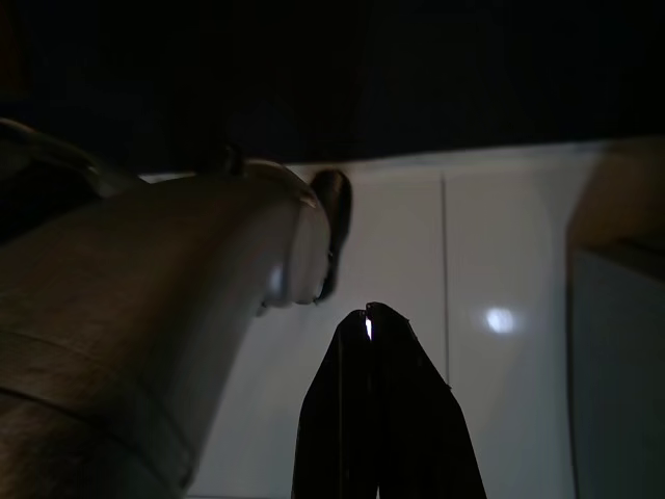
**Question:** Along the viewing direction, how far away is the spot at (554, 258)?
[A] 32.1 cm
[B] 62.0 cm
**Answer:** B

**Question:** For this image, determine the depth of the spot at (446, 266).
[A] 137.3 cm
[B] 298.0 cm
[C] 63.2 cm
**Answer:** C

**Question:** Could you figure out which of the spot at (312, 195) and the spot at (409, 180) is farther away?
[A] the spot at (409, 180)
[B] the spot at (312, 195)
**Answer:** A

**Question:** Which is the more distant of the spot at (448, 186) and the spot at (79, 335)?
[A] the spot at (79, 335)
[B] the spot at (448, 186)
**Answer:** B

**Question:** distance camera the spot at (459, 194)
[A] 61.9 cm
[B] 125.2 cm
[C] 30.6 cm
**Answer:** A

